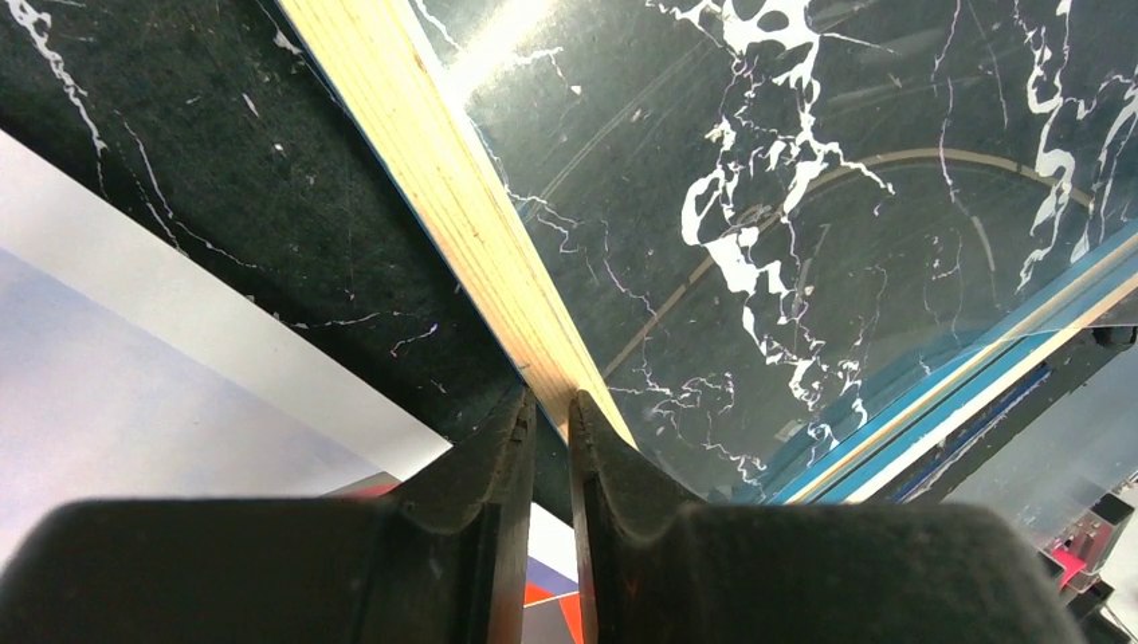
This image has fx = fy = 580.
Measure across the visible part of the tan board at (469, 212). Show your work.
Physical size: about 1.9 cm
Endpoints: (432, 237), (504, 190)
Apparent size = sqrt((504 - 432)^2 + (237 - 190)^2) = 86 px
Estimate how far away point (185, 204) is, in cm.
10.6
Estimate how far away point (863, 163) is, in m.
0.184
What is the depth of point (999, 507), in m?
0.476
